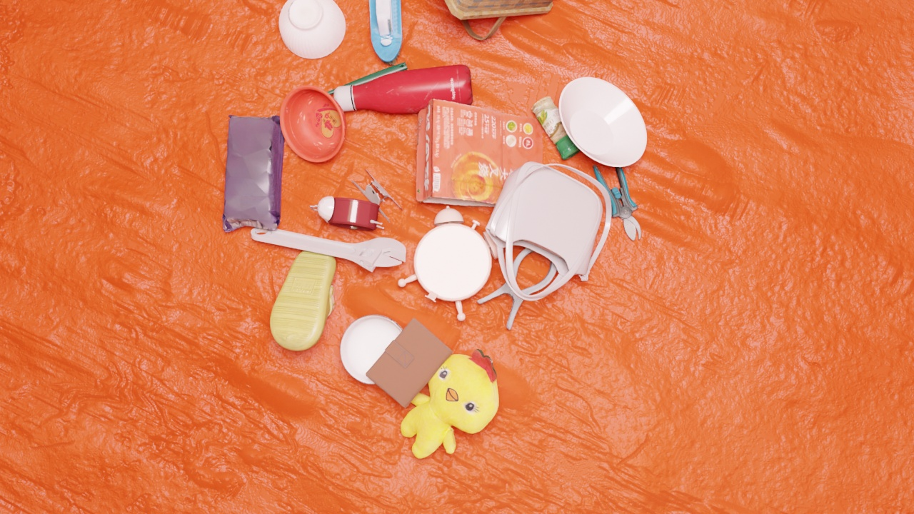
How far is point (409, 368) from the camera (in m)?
1.052
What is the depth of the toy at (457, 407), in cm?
107.8
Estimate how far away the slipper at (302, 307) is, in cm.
110.2
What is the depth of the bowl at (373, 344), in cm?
109.7
